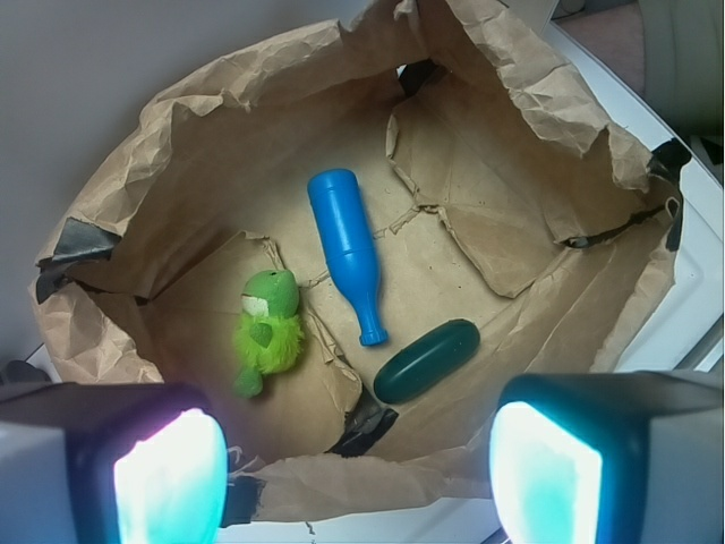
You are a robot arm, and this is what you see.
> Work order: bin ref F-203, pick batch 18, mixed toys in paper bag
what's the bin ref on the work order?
F-203
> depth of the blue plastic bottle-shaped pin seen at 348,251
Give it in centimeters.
22.6 centimetres
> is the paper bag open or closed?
open
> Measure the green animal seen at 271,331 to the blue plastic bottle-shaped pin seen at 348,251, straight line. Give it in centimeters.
6.6 centimetres
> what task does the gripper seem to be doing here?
picking items out of a paper bag
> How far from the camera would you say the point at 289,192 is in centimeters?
26.4 centimetres
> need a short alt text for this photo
Gripper above toys in a paper bag
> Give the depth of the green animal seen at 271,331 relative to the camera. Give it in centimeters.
21.5 centimetres
